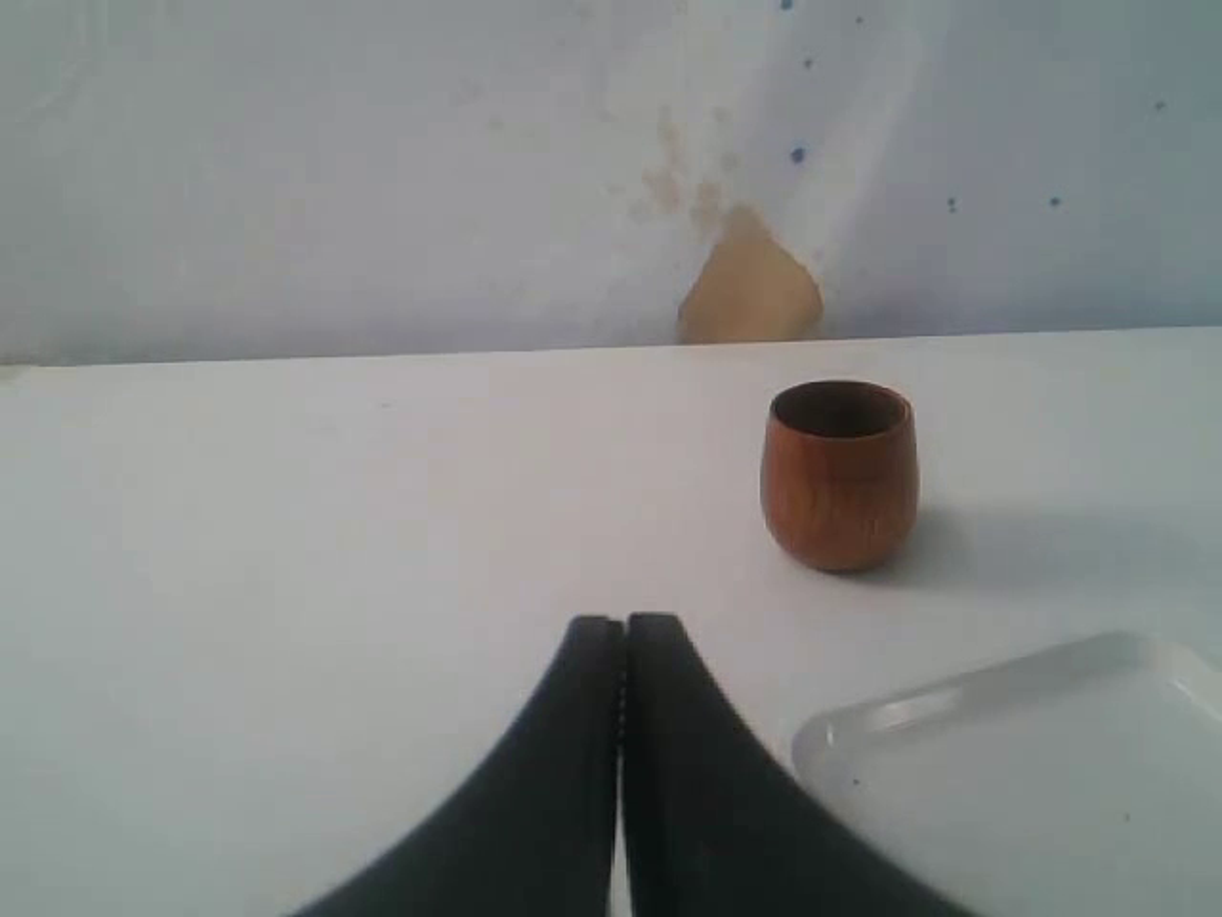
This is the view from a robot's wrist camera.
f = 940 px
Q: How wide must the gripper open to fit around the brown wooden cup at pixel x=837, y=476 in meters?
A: My estimate is 0.068 metres.
